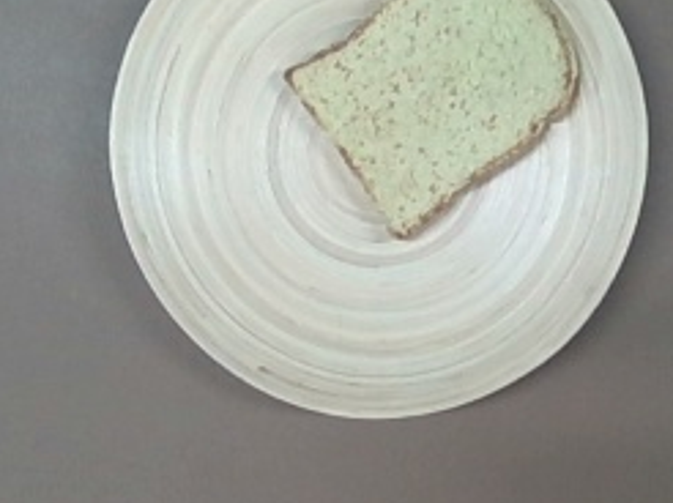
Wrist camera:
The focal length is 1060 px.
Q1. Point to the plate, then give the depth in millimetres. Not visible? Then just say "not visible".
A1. <305, 255>, 628 millimetres

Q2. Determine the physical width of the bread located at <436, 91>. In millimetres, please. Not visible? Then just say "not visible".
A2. 144 millimetres

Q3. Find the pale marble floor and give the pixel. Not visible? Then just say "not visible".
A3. not visible

